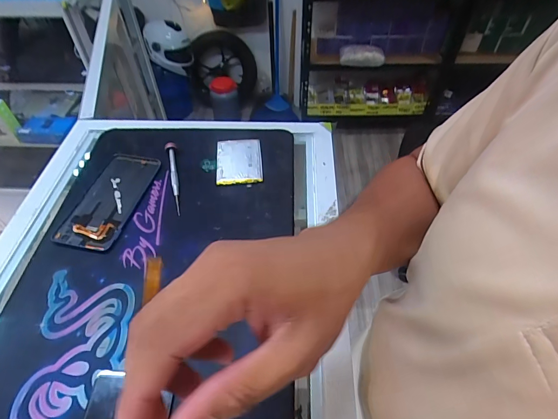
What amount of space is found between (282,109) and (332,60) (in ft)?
1.718

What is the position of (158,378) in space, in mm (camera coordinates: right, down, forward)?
(-52, 72, 149)

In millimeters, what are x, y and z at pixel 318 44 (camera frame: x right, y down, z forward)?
(220, -918, 1920)

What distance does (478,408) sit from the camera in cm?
19.2

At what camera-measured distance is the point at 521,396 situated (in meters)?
0.169

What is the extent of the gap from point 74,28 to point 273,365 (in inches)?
50.97

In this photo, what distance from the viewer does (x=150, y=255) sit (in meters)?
0.394

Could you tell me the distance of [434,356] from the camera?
23.1cm

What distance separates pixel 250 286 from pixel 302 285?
0.090ft

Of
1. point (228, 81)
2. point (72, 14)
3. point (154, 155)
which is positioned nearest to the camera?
point (154, 155)

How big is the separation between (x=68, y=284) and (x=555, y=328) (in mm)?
413

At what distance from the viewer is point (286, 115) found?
8.219 ft

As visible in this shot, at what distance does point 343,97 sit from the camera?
83.84 inches

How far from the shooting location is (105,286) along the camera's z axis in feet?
1.206

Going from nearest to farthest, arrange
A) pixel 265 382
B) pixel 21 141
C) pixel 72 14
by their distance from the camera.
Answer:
pixel 265 382, pixel 72 14, pixel 21 141

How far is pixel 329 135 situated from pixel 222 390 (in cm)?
43.3

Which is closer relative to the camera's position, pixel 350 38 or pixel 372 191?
pixel 372 191

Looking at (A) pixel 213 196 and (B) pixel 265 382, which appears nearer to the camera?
(B) pixel 265 382

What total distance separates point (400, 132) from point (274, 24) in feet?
3.459

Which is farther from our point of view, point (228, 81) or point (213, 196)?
point (228, 81)

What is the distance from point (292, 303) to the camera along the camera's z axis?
0.168 metres

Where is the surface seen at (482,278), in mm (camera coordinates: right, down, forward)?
(119, 41, 202)

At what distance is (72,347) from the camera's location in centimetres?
32.8
